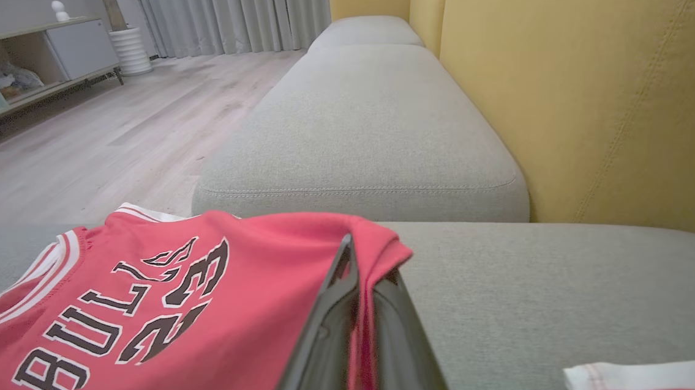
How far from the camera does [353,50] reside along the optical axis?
114.5 centimetres

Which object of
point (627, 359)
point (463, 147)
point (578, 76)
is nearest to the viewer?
point (627, 359)

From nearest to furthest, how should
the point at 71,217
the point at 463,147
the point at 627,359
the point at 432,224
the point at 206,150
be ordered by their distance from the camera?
the point at 627,359, the point at 432,224, the point at 463,147, the point at 71,217, the point at 206,150

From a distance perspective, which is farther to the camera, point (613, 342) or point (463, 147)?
point (463, 147)

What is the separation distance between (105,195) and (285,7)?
270.8 cm

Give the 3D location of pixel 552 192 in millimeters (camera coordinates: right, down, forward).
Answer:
(309, -3, 442)

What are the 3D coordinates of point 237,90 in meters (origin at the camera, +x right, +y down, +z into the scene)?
(-0.760, -0.725, 2.186)

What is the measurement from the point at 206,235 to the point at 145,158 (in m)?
1.352

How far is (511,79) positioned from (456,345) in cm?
56.0

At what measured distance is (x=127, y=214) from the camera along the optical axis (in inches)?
13.86

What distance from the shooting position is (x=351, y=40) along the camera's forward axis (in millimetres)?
1413

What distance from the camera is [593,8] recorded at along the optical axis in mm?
368

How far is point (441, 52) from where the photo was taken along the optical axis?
1.247m

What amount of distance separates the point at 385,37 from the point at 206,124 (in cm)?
102.1

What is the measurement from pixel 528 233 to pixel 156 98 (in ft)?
8.098

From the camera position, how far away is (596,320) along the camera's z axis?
205mm

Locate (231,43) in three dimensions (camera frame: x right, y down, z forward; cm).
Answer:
(-120.5, -158.3, 330.6)

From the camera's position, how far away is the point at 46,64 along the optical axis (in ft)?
6.601

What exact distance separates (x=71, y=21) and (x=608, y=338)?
3.078 meters

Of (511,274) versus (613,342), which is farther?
(511,274)

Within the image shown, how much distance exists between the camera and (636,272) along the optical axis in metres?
0.245

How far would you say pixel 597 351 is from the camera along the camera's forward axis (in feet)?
0.603
